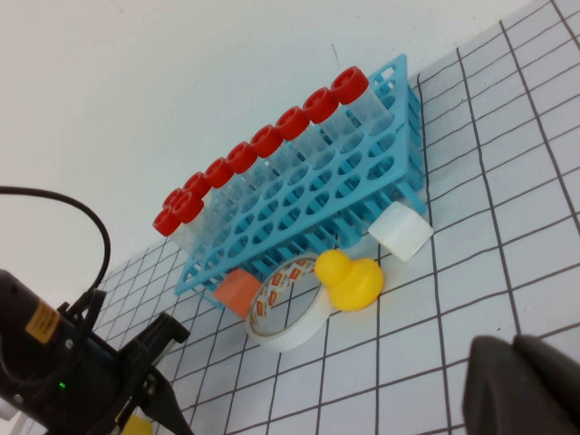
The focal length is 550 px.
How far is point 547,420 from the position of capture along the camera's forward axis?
0.08 metres

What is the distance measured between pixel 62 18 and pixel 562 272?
0.55 m

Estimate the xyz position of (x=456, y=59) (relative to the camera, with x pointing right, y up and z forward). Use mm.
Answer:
(172, 165, 547)

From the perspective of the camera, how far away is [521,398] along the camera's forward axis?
0.09 m

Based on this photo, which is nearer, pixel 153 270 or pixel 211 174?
pixel 211 174

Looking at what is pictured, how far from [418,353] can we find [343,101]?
0.690ft

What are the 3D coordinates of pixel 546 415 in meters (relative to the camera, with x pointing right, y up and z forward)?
(0.039, -0.028, 0.082)

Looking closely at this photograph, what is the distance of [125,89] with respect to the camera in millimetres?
640

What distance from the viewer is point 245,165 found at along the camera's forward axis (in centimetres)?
49.5

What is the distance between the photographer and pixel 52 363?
0.33 metres

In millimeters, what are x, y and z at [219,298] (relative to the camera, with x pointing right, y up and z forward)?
(-56, -65, 482)

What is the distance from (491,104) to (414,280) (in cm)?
18.0

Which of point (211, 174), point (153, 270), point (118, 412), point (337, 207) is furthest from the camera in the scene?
point (153, 270)

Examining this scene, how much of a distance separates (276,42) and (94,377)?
1.290 ft

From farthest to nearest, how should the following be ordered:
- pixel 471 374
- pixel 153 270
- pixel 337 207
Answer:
pixel 153 270 > pixel 337 207 > pixel 471 374

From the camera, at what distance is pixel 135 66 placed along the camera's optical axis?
2.038ft

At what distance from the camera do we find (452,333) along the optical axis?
12.99 inches

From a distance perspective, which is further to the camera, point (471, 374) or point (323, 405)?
point (323, 405)

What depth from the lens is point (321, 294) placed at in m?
0.41

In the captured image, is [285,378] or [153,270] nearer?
[285,378]

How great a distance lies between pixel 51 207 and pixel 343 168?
1.605 ft

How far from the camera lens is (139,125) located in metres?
0.67

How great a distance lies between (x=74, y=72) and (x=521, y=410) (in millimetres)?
649
